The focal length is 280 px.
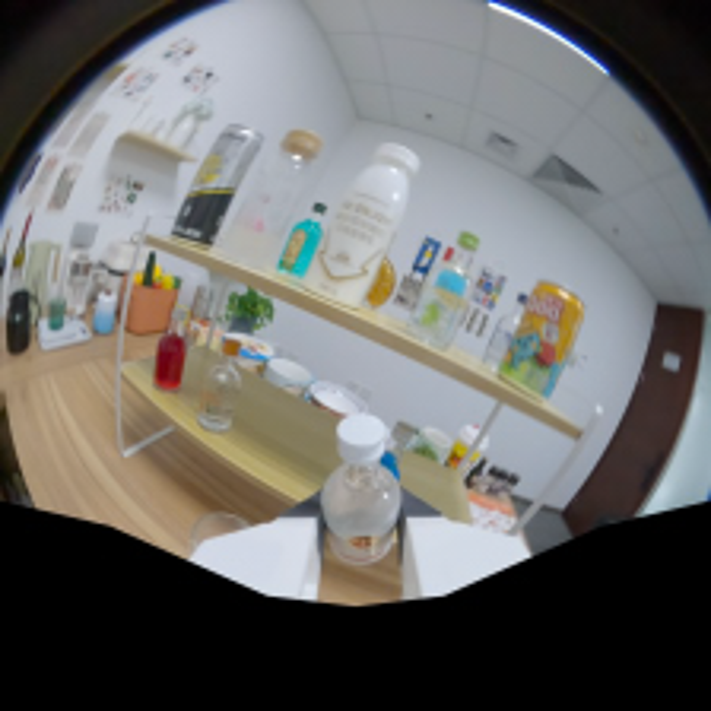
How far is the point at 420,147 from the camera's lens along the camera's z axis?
172.1cm

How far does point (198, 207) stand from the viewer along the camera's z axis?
0.701ft

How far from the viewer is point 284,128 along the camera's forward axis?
115.1 cm

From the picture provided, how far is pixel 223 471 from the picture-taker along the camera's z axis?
0.397 m

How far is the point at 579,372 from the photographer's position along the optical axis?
176.7 cm

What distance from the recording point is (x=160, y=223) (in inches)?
33.22

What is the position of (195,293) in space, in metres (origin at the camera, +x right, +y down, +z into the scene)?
(-0.466, -0.186, 0.696)

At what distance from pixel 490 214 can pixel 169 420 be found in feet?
7.372

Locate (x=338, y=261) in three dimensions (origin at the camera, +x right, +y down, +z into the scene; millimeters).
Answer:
(-13, -71, 197)

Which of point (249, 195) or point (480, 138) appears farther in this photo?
point (480, 138)

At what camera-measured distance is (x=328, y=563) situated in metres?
0.311

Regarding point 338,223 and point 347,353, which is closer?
point 338,223

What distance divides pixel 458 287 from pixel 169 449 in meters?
0.477

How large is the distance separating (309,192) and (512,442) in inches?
102.96

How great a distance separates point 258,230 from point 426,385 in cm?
195.0

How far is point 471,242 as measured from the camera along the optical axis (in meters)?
0.193

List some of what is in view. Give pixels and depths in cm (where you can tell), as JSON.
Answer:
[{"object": "big white bottle", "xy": [369, 214], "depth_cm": 18.7}, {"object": "small clear glass", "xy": [220, 398]}, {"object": "small clear bottle", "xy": [363, 506]}, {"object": "blue bottle", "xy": [303, 242], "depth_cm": 31.3}, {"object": "clear acrylic stand", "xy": [144, 417]}, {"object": "yellow can", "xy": [541, 341], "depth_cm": 18.0}]

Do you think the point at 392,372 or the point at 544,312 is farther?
the point at 392,372
